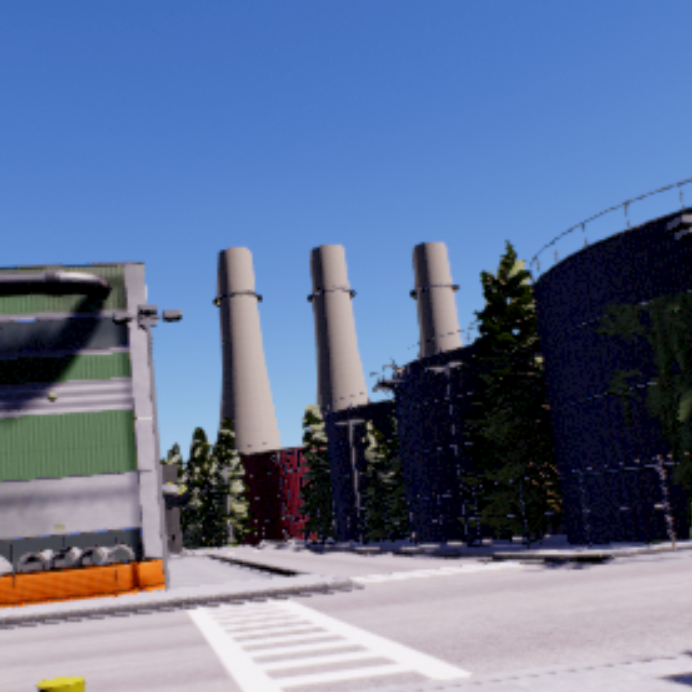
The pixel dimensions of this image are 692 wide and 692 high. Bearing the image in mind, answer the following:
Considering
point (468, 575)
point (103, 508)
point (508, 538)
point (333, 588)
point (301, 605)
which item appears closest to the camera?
point (301, 605)

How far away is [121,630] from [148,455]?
18.5 meters

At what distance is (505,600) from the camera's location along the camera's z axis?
17769 mm

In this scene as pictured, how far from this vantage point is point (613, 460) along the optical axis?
33.2 metres

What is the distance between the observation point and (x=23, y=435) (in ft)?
115

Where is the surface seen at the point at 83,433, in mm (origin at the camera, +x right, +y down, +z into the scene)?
(-12206, 4145, 35678)

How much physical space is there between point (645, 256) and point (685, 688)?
2722 cm

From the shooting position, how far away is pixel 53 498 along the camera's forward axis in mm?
34644

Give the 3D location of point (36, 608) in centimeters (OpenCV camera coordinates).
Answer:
(-974, 827, 2358)

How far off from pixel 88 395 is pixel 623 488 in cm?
2347

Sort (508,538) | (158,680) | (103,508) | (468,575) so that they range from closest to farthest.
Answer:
1. (158,680)
2. (468,575)
3. (103,508)
4. (508,538)

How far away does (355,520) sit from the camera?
72314mm

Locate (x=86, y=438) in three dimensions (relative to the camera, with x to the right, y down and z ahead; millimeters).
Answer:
(-12090, 4375, 35668)

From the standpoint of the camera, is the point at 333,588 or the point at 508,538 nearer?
the point at 333,588

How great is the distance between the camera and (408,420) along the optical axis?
2195 inches

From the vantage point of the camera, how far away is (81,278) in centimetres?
3582

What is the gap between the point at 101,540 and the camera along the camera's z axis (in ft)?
114

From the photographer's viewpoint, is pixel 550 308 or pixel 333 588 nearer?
pixel 333 588

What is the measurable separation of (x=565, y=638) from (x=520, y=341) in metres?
35.3

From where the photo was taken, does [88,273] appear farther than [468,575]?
Yes

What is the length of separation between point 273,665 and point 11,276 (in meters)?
28.3

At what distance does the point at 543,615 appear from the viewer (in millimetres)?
14901

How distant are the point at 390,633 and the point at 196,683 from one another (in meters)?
4.49
